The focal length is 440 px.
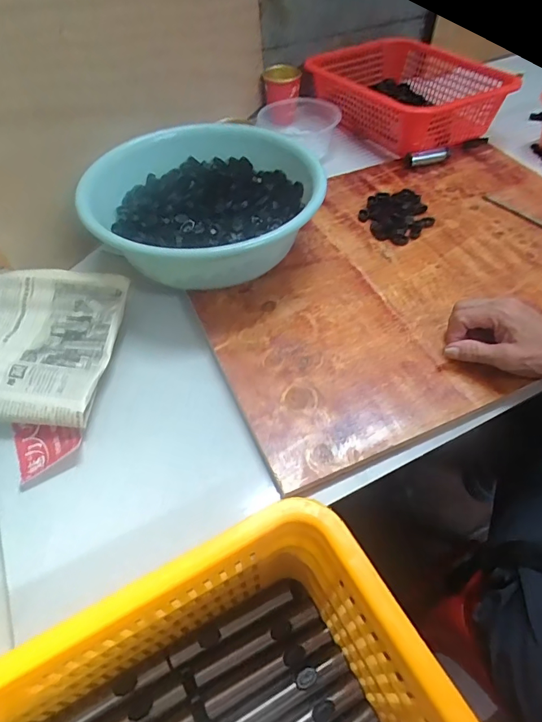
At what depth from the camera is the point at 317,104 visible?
0.81 metres

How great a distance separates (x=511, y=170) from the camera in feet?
2.38

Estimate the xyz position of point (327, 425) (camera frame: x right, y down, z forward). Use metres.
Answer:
(0.056, 0.065, 0.439)

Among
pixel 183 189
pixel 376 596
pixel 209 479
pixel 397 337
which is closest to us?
pixel 376 596

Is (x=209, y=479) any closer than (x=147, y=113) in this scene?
Yes

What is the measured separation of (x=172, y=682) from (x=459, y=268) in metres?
0.58

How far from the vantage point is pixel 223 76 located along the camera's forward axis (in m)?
0.70

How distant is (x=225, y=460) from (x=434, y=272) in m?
0.37

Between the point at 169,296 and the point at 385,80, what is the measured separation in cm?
73.8

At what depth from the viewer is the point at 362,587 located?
0.31m

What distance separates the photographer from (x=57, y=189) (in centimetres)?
54.4

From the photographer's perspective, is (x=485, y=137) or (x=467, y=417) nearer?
(x=467, y=417)

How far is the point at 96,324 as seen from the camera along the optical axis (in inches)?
20.19

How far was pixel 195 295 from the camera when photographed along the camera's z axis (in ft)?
1.82

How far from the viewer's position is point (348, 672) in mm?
440

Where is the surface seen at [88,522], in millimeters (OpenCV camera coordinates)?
(-171, 151, 409)

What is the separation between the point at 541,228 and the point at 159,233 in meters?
0.54

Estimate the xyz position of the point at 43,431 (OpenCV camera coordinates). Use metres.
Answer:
(-0.239, 0.074, 0.459)

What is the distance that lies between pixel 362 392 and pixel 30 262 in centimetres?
43.8

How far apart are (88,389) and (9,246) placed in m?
0.22

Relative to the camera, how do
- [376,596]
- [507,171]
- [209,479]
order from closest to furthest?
[376,596]
[209,479]
[507,171]

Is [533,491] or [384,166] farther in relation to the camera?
[384,166]

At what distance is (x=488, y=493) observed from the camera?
41.32 inches
